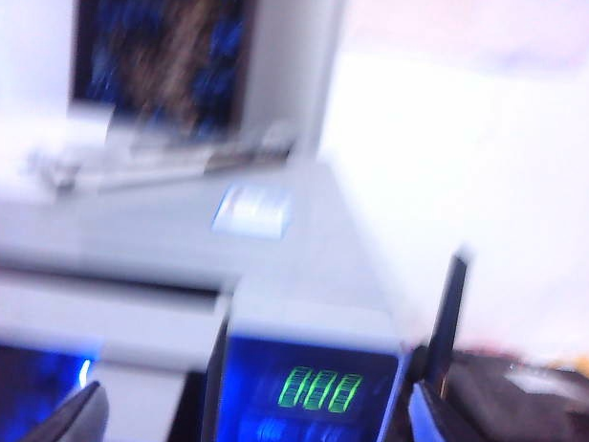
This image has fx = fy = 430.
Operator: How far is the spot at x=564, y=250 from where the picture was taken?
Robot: The depth is 60.6 cm.
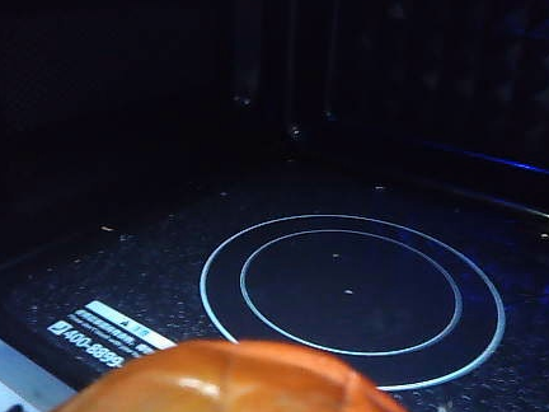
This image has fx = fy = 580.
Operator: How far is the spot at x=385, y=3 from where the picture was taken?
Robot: The depth is 47.0 cm.
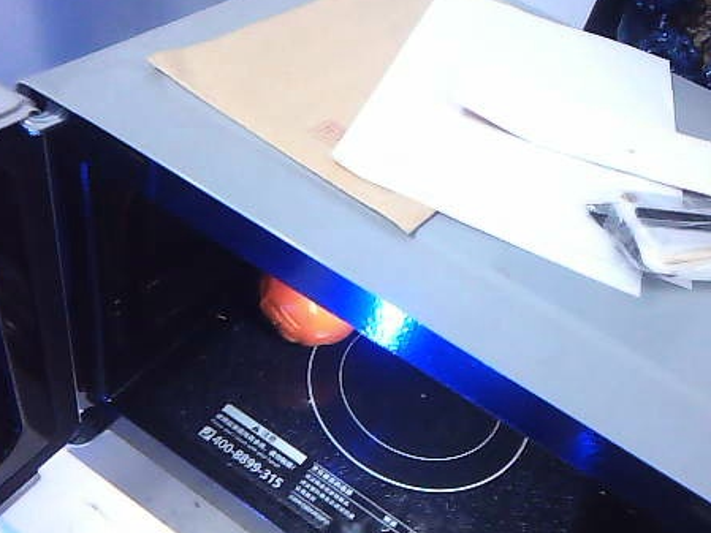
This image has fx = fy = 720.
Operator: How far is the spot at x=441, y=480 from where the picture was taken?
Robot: The depth is 45.6 cm.
